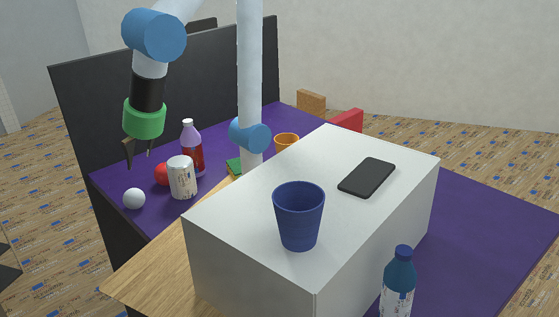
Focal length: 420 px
Query: Is it the case that the can at (181, 177) lies farther from the camera than the bottle at (398, 284)?
a. No
b. Yes
Result: b
Query: Report the depth value at the cup at (298, 223).
a. 322 millimetres
b. 641 millimetres
c. 1277 millimetres
Result: b
Query: what depth is the spot at pixel (351, 247) at
a. 418 millimetres
b. 253 millimetres
c. 690 millimetres
d. 153 millimetres
Result: c
Query: How far from the camera would you say the phone at (366, 177) is?
a. 1734 millimetres
b. 852 millimetres
Result: b
Query: Camera distance of the spot at pixel (368, 273)?
a. 1085 millimetres
b. 766 millimetres
c. 1536 millimetres
d. 541 millimetres
Result: b
Query: Where along the depth axis is the spot at pixel (435, 170), counting from the camera?
a. 4404 millimetres
b. 915 millimetres
c. 2007 millimetres
Result: b
Query: From where the camera stands, is the spot at pixel (112, 179) or the spot at pixel (381, 275) closer?
a. the spot at pixel (112, 179)
b. the spot at pixel (381, 275)
Result: b
Query: Give me the depth of the spot at pixel (155, 22).
a. 674 millimetres
b. 2471 millimetres
c. 1602 millimetres
d. 1039 millimetres
Result: a
